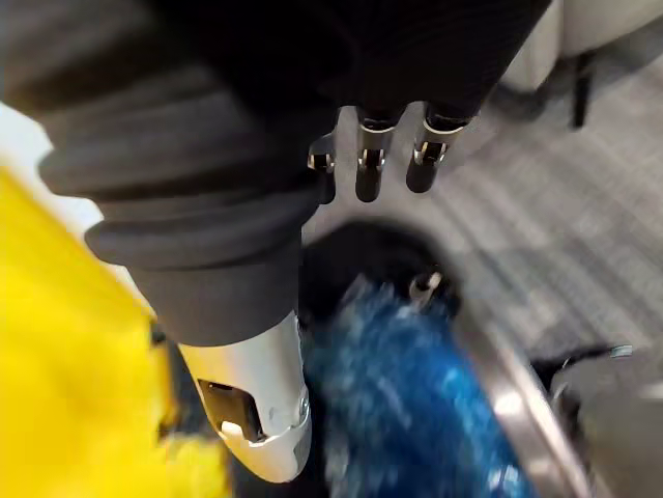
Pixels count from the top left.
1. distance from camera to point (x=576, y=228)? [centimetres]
66.5 cm or so.
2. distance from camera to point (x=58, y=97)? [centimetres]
4.1 cm or so.
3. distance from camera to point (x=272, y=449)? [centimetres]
9.3 cm or so.
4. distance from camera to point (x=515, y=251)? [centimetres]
69.0 cm or so.
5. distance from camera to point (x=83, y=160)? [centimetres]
4.7 cm or so.
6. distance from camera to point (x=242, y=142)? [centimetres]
4.8 cm or so.
